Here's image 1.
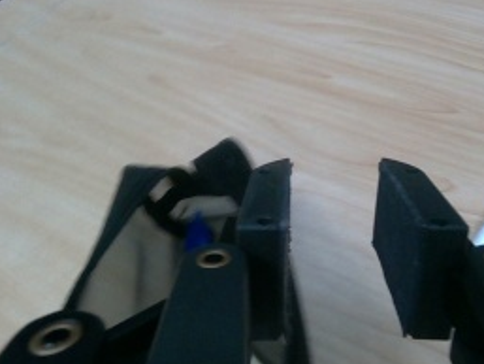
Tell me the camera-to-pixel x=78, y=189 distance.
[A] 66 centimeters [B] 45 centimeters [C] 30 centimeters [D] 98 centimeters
C
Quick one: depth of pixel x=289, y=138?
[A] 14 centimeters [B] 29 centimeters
B
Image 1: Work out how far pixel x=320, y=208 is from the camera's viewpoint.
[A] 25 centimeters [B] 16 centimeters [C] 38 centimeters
A
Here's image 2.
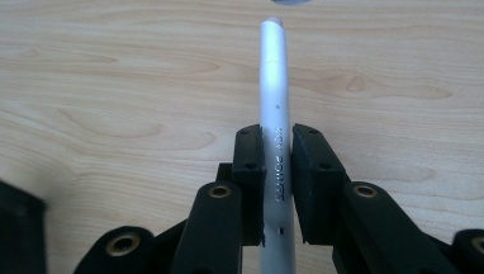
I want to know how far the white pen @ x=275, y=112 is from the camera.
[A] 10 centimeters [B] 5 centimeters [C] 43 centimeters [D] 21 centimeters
A
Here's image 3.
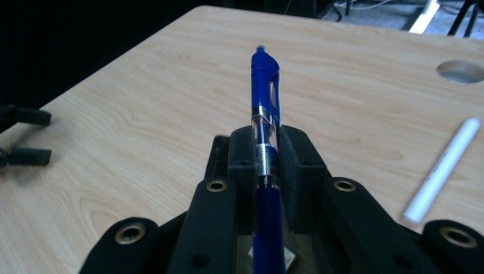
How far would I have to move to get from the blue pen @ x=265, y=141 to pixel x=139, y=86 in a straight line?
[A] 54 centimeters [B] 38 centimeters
B
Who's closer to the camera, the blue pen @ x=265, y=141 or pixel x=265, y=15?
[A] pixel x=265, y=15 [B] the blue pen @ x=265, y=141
B
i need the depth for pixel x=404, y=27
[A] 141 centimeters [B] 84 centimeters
A
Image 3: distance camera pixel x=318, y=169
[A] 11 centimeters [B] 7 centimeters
B
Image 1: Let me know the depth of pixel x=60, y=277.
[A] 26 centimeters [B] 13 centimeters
A
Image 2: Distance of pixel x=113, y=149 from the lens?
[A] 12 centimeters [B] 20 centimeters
B
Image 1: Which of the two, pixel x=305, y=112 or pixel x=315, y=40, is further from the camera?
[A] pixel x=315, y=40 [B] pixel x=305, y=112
A
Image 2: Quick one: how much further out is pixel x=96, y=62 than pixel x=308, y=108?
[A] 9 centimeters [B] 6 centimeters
B
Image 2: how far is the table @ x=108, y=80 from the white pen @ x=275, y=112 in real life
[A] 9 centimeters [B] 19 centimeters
B
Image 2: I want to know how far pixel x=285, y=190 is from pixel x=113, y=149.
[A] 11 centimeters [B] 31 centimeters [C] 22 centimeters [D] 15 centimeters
D
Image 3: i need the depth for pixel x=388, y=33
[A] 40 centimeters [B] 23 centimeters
A
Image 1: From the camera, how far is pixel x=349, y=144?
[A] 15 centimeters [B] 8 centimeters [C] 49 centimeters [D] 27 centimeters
D
